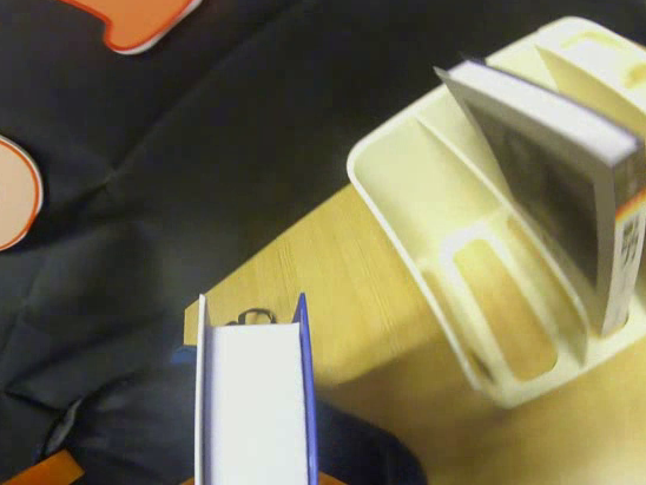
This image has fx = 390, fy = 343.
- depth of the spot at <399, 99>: 47.5 cm
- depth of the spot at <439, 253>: 43.8 cm
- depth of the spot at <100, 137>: 36.6 cm
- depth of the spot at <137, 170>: 42.5 cm
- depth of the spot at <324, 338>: 49.6 cm
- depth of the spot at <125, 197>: 45.2 cm
